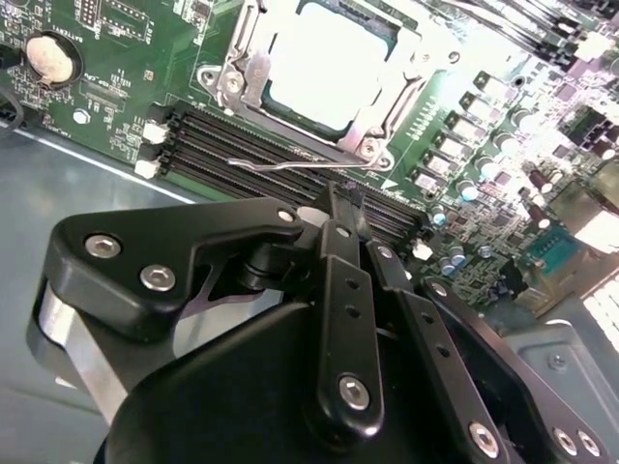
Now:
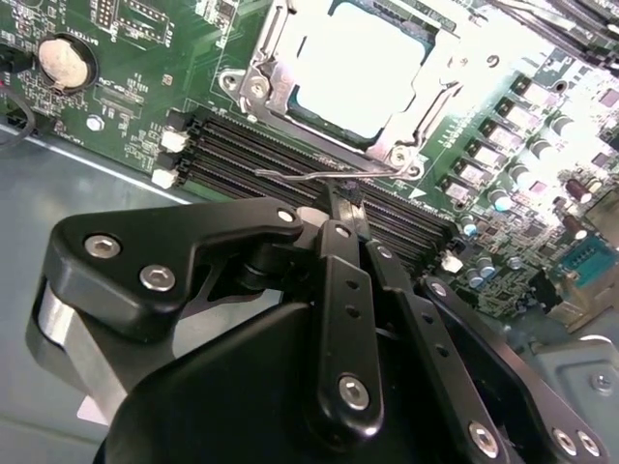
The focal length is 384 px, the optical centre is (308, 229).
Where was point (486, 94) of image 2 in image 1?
[449, 88]
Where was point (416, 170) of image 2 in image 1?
[386, 162]
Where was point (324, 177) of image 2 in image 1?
[297, 167]
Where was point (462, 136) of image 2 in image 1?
[429, 129]
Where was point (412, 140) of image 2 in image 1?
[381, 132]
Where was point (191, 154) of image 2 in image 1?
[172, 145]
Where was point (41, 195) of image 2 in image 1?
[28, 184]
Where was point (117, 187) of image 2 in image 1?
[103, 177]
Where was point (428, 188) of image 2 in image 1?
[399, 178]
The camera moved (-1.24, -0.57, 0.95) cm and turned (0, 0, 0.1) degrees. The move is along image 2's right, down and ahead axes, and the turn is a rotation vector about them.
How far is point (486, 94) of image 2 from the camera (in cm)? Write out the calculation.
Match in image 1: (449, 88)
Lens distortion: small
Corrected for the turn = (449, 88) rotated by (0, 0, -0.1) degrees = (449, 88)
Shift in x = 449 - 486 = -37 px
Pixels from centre = 449 - 308 = 141 px
Depth = (focal length * move right - pixels from centre * move ahead) / shift = (384 * (-1.24) - 141 * 0.95) / (-37) = (-476.16 - 133.95) / (-37) = -610.11 / (-37) = 16.5 cm
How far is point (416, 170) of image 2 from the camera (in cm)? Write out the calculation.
Match in image 1: (386, 162)
Lens distortion: small
Corrected for the turn = (386, 162) rotated by (0, 0, -0.1) degrees = (386, 162)
Shift in x = 386 - 416 = -30 px
Pixels from centre = 386 - 308 = 78 px
Depth = (focal length * move right - pixels from centre * move ahead) / shift = (384 * (-1.24) - 78 * 0.95) / (-30) = (-476.16 - 74.1) / (-30) = -550.26 / (-30) = 18.3 cm
